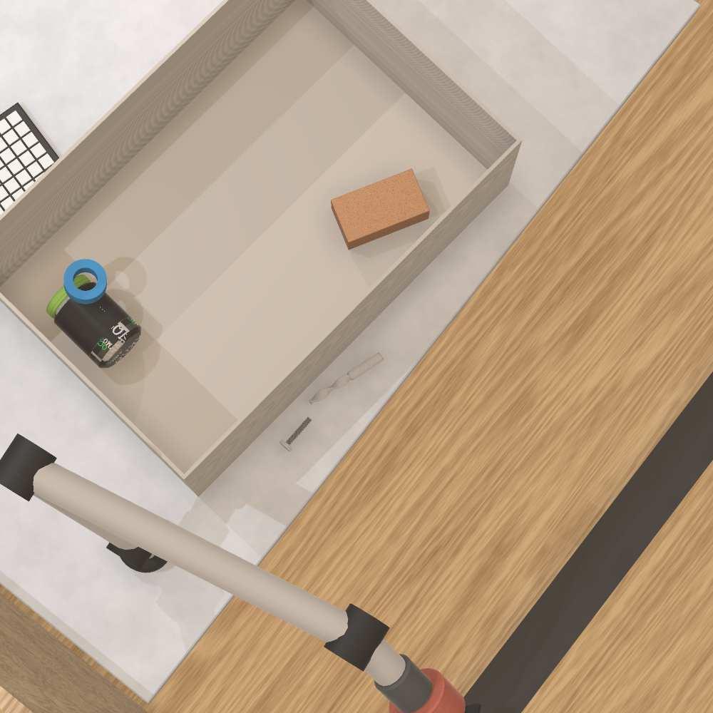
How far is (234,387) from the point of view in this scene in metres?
2.574

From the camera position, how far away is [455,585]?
3.286 meters

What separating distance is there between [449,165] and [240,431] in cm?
50.3

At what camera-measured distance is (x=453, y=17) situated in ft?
8.747

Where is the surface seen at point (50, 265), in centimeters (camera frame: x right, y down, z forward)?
(-41.6, -12.4, 260.2)

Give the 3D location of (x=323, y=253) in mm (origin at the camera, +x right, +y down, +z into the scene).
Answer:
(-45, -140, 2606)

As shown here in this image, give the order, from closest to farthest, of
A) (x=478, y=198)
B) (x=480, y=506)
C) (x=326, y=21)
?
(x=478, y=198) → (x=326, y=21) → (x=480, y=506)

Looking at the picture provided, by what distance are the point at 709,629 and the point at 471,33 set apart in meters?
1.189

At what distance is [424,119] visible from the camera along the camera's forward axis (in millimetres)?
2638

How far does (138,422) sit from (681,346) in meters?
1.176

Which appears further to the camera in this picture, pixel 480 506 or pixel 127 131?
pixel 480 506

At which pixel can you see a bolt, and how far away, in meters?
(295, 435), 2.554 meters

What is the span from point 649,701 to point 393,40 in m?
1.334

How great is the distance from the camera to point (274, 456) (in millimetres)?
2561

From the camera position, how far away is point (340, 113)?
263.9cm

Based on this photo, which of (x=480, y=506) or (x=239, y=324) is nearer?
(x=239, y=324)

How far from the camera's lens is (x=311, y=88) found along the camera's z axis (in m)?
2.645

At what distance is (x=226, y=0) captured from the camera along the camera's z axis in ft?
8.003
